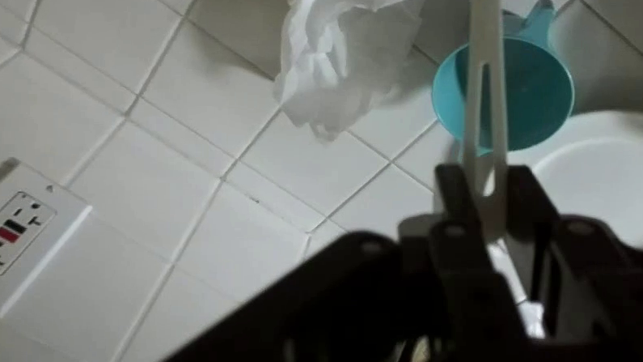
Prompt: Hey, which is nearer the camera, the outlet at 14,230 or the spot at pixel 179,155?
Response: the outlet at 14,230

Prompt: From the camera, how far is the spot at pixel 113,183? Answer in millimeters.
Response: around 565mm

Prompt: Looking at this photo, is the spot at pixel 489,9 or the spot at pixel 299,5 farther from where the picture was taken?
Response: the spot at pixel 299,5

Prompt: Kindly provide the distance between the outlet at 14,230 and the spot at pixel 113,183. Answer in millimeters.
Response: around 95mm

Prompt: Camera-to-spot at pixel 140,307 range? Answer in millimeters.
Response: around 517mm

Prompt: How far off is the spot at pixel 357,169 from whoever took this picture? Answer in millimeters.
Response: around 569mm

